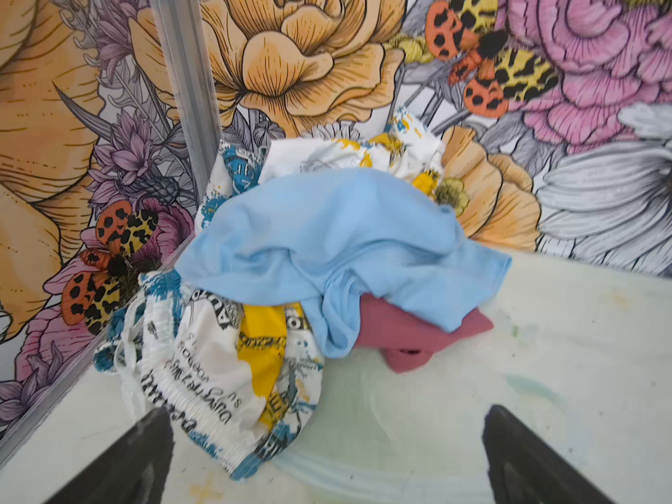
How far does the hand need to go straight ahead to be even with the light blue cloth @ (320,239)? Looks like 17.5 centimetres.
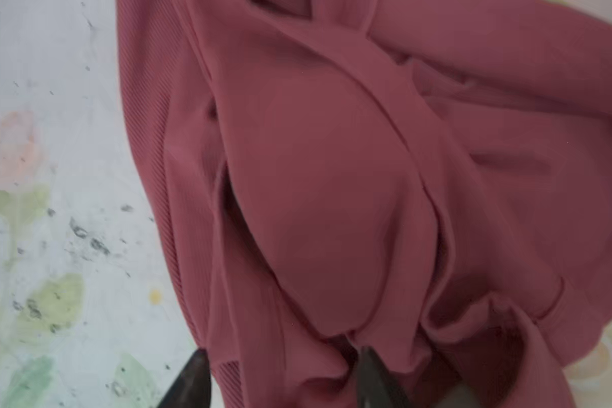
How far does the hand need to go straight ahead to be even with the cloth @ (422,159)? Looks like 6.2 centimetres.
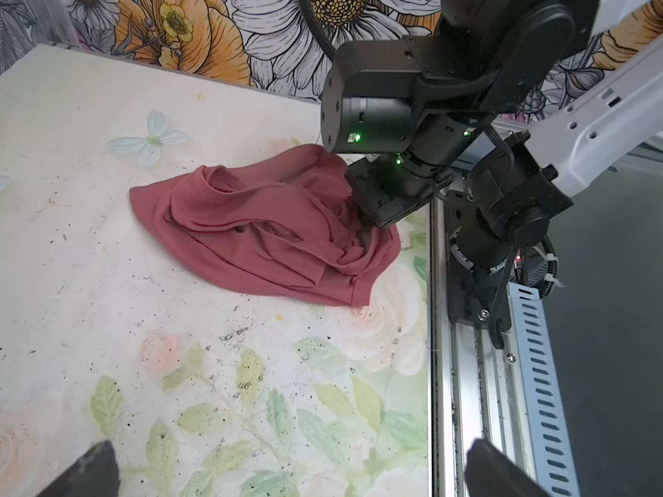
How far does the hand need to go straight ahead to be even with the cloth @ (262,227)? Looks like 33.1 centimetres.
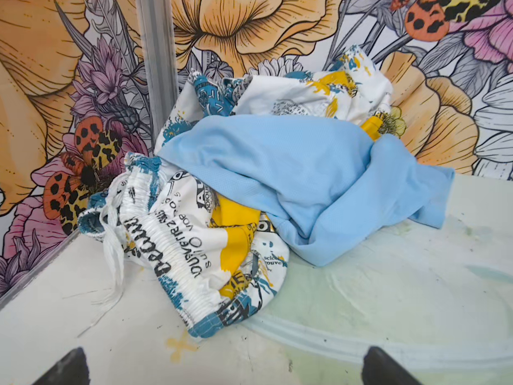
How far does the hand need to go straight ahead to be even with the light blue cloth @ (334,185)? Looks like 18.1 centimetres.
